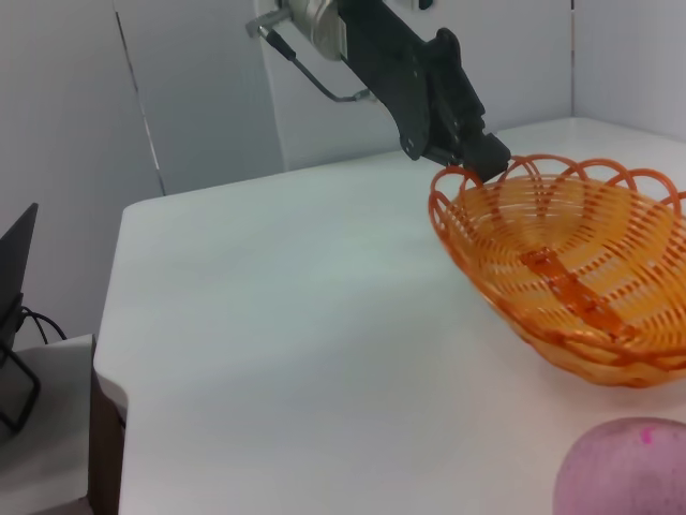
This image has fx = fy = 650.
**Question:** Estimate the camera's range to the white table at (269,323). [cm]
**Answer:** 43.4

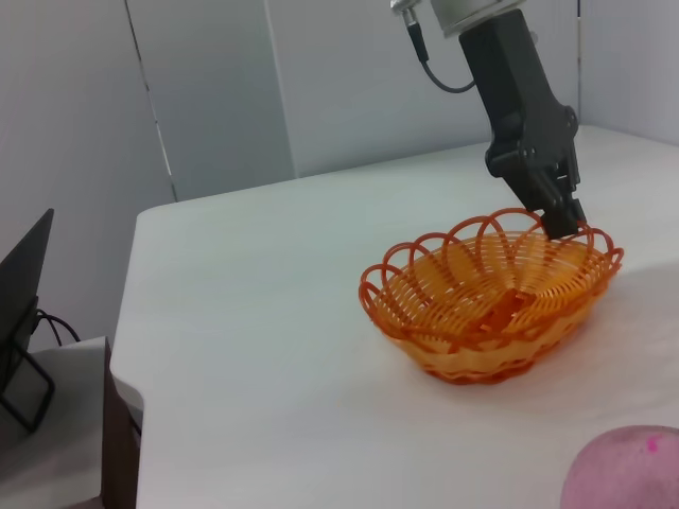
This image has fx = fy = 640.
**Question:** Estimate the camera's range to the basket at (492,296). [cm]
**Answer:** 40.4

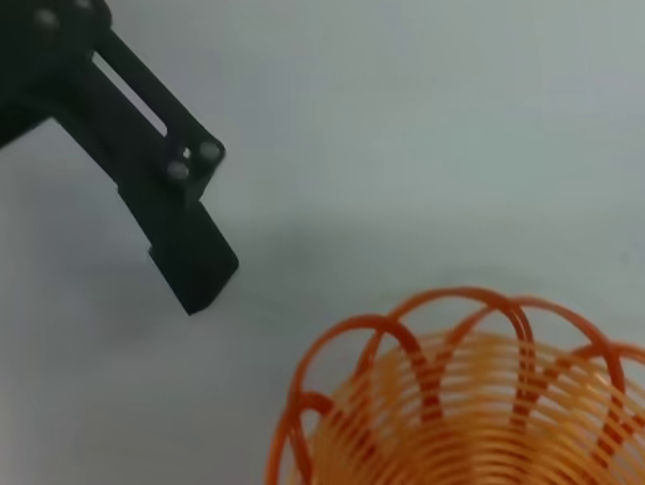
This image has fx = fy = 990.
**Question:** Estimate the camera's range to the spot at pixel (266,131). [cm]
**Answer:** 35.2

